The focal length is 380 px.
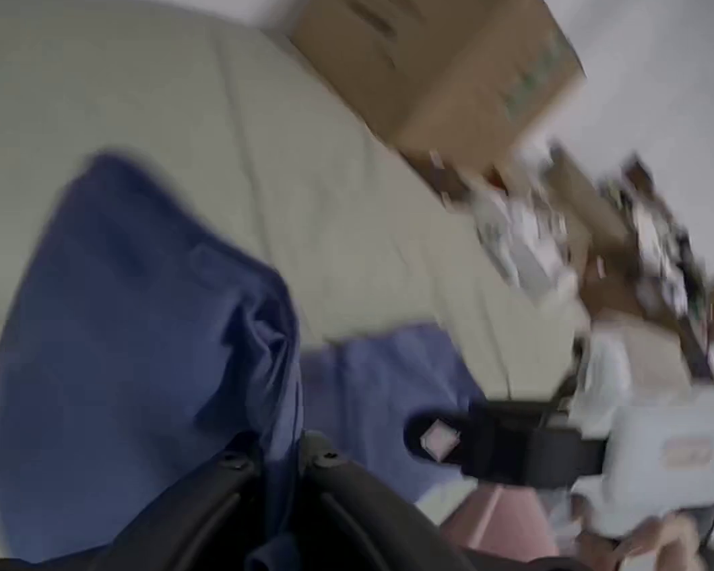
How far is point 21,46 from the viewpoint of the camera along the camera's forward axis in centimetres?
33.7

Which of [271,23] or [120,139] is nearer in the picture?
[120,139]

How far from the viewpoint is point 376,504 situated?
72 millimetres

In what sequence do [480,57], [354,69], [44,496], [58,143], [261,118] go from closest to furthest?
1. [44,496]
2. [58,143]
3. [261,118]
4. [480,57]
5. [354,69]

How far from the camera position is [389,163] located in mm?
760

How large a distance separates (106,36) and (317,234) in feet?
1.73

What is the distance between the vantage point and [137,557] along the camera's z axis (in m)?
0.05

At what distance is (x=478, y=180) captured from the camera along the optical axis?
45.42 inches

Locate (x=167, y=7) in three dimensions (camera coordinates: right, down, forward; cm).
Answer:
(-43.7, -70.4, 70.7)

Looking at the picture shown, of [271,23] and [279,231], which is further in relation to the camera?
[271,23]

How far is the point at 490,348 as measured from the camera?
554 mm

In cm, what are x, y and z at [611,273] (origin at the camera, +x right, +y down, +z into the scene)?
(104.3, -4.4, 136.2)

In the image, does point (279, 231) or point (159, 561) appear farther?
point (279, 231)

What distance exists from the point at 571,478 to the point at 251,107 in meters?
0.64

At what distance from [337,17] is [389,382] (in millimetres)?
888

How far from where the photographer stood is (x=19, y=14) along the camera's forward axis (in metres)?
0.37

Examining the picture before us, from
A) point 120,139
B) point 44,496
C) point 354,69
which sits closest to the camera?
point 44,496

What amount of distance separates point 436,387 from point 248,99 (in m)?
0.54

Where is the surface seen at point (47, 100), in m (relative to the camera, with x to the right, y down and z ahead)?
(-0.358, -0.227, 0.317)

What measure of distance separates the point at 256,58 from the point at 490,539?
95.8 centimetres

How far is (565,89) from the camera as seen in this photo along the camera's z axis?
0.99 m

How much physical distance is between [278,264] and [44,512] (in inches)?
12.02

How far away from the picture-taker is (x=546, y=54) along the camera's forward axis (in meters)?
0.80
